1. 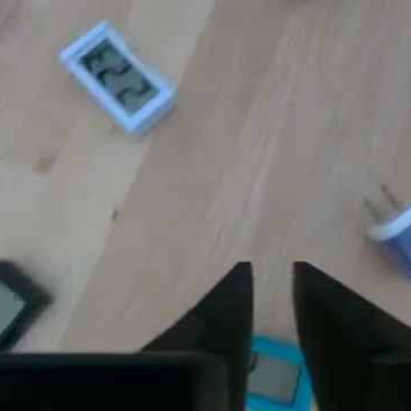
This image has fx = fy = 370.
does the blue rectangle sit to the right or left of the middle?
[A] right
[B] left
A
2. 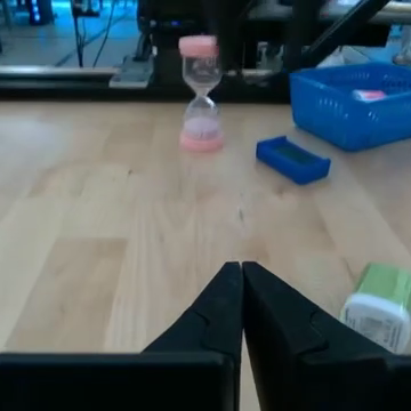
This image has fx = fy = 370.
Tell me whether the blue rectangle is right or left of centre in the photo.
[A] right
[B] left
A
